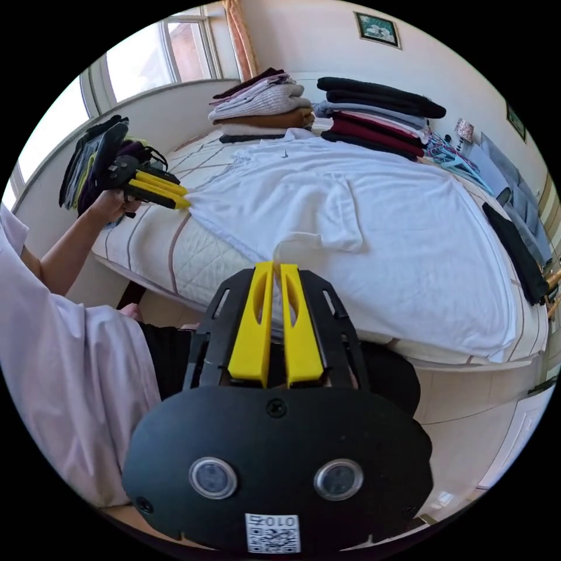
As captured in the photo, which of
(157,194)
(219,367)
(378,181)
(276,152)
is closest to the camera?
(219,367)

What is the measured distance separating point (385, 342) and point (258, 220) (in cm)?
25.2

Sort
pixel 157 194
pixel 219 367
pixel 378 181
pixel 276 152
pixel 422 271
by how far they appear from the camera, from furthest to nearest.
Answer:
pixel 276 152 → pixel 378 181 → pixel 157 194 → pixel 422 271 → pixel 219 367

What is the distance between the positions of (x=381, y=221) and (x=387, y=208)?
1.58 inches

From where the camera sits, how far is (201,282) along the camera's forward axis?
245 mm

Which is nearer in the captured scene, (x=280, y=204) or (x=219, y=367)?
(x=219, y=367)

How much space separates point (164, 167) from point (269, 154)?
0.424 metres

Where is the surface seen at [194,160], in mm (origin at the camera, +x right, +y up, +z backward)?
(-331, 474, -462)

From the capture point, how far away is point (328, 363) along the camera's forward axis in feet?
0.205

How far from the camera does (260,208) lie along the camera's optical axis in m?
0.237

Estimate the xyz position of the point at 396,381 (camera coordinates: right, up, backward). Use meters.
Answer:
(0.144, -0.119, -0.156)

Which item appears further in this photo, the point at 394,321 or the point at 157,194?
the point at 157,194

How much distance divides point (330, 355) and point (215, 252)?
0.215m

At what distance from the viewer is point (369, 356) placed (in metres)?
0.183

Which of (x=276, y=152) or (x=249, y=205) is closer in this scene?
(x=249, y=205)

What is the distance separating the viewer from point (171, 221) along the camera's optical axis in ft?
0.883

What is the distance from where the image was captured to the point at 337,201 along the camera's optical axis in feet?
0.731

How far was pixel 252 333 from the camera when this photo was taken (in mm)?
73

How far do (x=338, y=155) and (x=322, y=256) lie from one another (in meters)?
0.353

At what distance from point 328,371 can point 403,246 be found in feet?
0.687

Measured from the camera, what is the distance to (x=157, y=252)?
26.4 cm

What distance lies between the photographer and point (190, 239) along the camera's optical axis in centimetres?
24.4

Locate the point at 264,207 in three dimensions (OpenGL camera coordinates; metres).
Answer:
(-0.027, 0.123, -0.238)
